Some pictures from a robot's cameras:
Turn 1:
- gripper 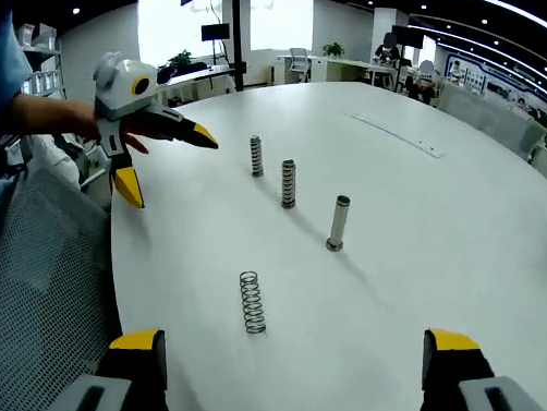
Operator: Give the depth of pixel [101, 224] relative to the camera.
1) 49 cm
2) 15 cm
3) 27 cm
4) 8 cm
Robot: 3
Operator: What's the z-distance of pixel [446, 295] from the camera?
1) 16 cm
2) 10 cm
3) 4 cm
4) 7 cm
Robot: 1
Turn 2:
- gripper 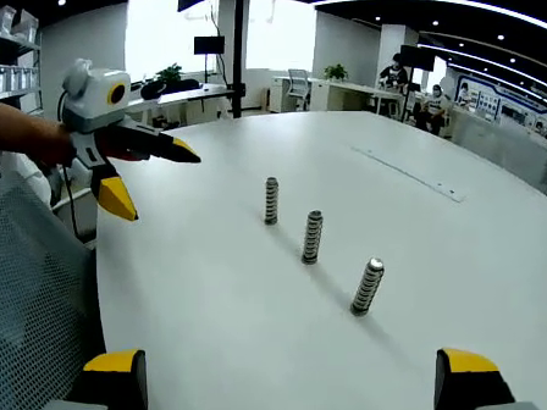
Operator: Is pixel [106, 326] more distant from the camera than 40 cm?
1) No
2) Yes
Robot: 1
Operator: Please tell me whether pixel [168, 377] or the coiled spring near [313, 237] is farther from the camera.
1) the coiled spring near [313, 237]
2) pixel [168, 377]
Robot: 1
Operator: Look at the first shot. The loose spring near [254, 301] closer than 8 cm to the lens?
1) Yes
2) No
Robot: 2
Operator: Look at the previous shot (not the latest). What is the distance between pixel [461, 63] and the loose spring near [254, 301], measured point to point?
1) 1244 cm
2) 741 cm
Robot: 2
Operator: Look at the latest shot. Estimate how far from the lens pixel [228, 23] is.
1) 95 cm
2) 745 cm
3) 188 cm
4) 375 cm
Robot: 4
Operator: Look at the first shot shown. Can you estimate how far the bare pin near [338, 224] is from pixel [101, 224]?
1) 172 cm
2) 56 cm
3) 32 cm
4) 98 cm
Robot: 3
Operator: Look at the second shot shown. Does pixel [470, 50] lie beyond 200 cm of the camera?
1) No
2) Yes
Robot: 2
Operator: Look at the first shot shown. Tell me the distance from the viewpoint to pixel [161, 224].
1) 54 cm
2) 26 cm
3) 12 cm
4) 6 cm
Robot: 2
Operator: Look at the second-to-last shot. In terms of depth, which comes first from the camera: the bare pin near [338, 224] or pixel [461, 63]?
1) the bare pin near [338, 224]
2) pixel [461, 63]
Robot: 1
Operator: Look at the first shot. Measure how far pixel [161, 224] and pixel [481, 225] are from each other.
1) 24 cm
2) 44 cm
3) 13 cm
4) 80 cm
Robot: 2
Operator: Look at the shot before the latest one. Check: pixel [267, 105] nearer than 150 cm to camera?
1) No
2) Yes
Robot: 2
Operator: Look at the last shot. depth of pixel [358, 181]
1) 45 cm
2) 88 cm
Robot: 1
